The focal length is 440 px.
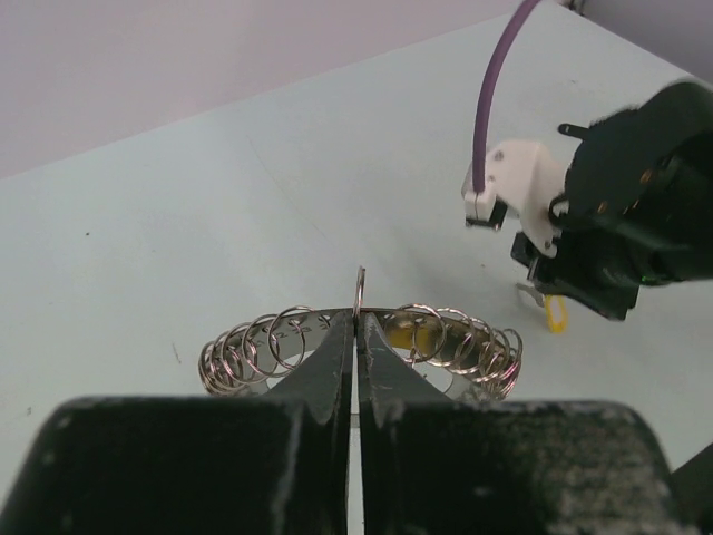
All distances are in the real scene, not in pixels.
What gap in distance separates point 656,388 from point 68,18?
0.746m

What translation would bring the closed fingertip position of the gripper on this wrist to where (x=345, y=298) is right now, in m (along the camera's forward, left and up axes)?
(0.309, 0.013, -0.011)

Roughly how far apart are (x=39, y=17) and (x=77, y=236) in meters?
0.252

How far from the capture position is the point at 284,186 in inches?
22.00

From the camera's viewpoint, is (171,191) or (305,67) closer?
(171,191)

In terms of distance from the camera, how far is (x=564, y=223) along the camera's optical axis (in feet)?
0.909

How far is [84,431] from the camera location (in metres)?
0.033

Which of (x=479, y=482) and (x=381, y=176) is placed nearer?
(x=479, y=482)

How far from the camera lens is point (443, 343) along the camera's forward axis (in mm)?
154

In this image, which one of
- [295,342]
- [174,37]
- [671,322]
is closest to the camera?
[295,342]

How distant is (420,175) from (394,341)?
447 mm

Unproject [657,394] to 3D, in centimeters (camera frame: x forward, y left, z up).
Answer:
(39.4, -27.2, -11.3)

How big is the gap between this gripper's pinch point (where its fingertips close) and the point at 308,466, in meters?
0.106

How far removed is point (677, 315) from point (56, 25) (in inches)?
29.94

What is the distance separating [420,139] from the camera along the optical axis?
0.610 m

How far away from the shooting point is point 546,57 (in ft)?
2.384

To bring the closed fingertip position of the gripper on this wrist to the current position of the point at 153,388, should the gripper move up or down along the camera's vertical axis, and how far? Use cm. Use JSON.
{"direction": "down", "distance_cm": 9.2}

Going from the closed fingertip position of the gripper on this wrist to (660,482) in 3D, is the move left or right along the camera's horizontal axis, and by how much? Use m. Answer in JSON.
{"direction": "right", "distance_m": 0.023}

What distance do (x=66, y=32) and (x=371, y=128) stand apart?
392 millimetres

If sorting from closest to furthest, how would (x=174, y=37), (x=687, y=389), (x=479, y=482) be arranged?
(x=479, y=482)
(x=687, y=389)
(x=174, y=37)

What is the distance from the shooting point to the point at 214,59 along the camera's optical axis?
621 mm

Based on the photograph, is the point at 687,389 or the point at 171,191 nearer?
the point at 687,389

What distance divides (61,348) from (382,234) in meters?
0.354

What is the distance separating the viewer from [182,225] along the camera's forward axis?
0.522 metres

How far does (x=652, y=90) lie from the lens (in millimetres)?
663

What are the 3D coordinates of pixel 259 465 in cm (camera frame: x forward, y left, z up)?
(3.2, 0.7, -1.4)

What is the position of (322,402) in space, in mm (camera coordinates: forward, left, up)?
(76, 7, -23)
